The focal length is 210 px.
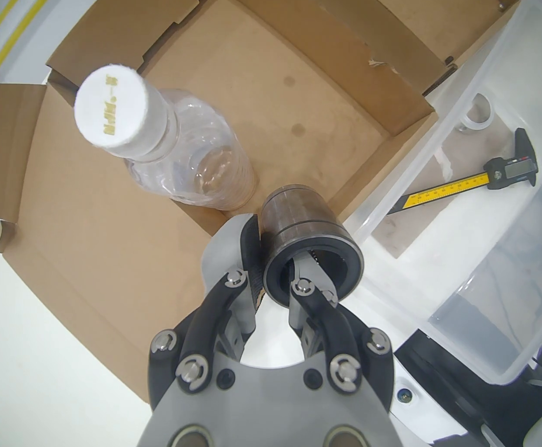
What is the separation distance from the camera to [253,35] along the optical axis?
242mm

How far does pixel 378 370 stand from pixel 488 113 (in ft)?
1.06

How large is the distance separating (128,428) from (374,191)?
1.529ft

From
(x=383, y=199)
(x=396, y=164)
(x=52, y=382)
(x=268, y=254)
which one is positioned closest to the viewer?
(x=268, y=254)

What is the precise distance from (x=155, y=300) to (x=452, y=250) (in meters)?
0.35

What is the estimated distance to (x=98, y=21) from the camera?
0.19 metres

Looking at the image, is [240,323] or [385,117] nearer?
[240,323]

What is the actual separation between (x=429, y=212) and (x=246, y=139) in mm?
234

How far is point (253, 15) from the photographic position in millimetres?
240

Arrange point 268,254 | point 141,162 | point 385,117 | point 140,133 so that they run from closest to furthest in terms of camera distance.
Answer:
point 140,133, point 141,162, point 268,254, point 385,117

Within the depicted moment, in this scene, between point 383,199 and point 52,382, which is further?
point 52,382

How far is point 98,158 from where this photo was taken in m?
0.20

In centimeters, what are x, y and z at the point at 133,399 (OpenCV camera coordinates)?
(-19.9, 25.5, 27.0)

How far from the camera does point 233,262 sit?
10.5cm

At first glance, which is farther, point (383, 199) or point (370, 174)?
point (370, 174)

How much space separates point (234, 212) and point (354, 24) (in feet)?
0.79

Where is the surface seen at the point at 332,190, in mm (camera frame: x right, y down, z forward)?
(73, -39, 247)

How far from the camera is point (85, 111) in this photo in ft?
0.22

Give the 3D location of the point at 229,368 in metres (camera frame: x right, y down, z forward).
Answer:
(-0.013, 0.044, 0.061)

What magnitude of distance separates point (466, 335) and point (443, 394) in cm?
66.7

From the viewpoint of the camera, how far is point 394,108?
209 mm

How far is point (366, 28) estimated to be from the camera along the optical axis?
207 mm

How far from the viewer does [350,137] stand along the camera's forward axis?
24.3cm
